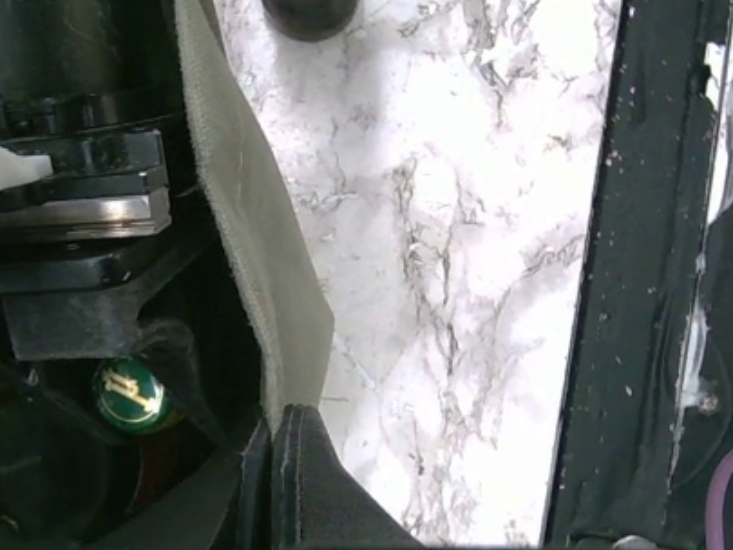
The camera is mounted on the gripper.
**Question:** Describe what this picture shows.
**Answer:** A close-up view shows a white surface with grey veins, a beige strip and dark equipment on the left with a round green cap among it, and a worn black bar on the right.

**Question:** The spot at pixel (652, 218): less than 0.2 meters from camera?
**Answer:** no

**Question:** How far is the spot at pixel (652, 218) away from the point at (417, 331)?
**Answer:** 0.154 meters

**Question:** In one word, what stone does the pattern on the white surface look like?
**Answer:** Marble

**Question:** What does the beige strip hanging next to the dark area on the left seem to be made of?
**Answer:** It seems to be made of woven fabric.

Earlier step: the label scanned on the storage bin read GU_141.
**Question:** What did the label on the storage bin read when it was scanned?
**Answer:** The label on the storage bin read GU_141.

